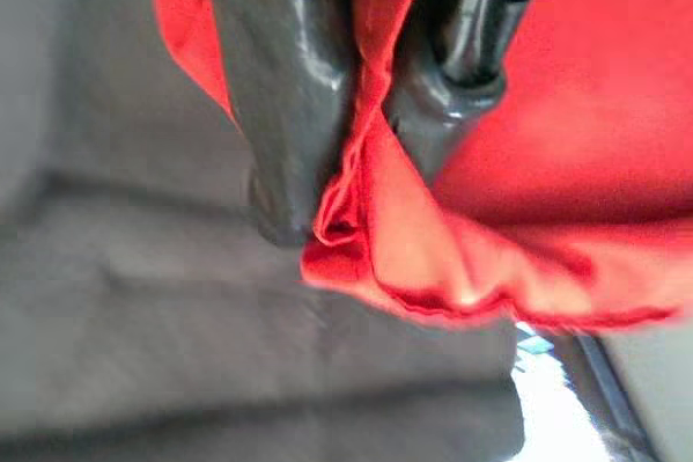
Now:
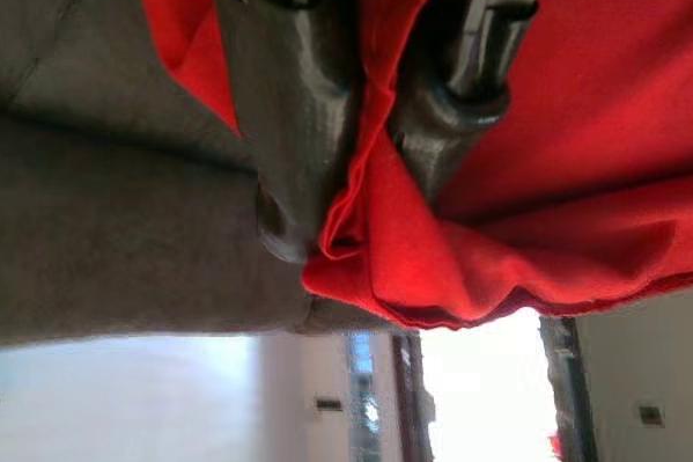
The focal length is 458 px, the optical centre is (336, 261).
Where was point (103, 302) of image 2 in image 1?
out of view
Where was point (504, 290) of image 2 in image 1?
on the gripper
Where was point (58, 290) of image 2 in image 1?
out of view
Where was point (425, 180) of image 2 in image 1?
on the gripper
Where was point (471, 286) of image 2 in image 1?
on the gripper
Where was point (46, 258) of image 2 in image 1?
out of view
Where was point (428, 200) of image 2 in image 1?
on the gripper
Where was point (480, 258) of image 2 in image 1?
on the gripper
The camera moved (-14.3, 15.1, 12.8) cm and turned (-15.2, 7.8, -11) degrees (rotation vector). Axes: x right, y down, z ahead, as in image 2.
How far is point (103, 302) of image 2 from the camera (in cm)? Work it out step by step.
In image 1: out of view, so can't triangulate
Depth ≈ 48.2 cm
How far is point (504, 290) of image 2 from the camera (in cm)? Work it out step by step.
In image 1: it moves with the camera, so can't triangulate
Depth ≈ 7.9 cm
